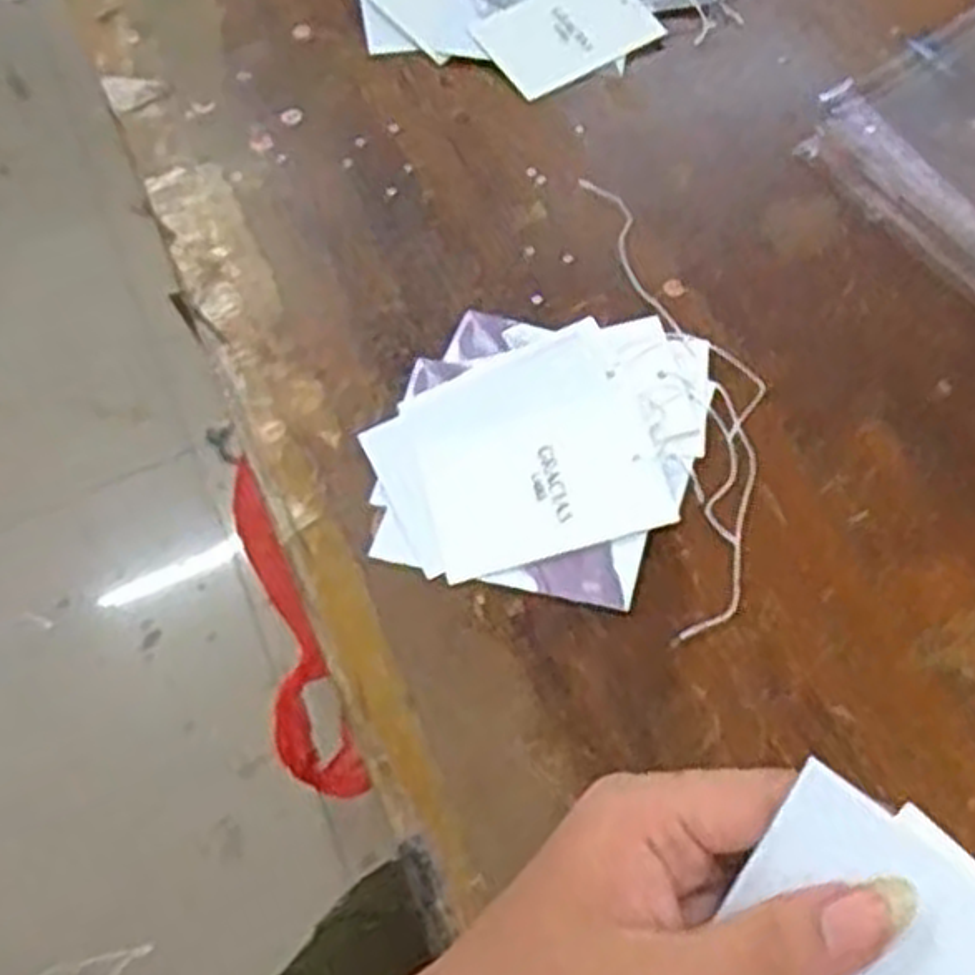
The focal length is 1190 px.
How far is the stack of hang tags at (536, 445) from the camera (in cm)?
48.3
